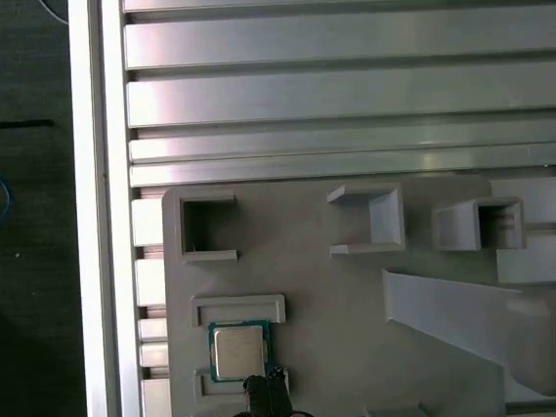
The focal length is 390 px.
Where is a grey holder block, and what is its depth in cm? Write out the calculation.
Pixel: (488, 222)
Endpoints: (477, 198), (479, 249)
Size in the image = sqrt((479 - 477)^2 + (249 - 198)^2) = 51 px
Physical size: about 2.9 cm
Distance = focal length * physical size / size in the image = 390 * 2.9 / 51 = 22.2 cm
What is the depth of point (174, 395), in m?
0.250
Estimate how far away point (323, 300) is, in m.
0.252
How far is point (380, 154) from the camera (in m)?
0.261
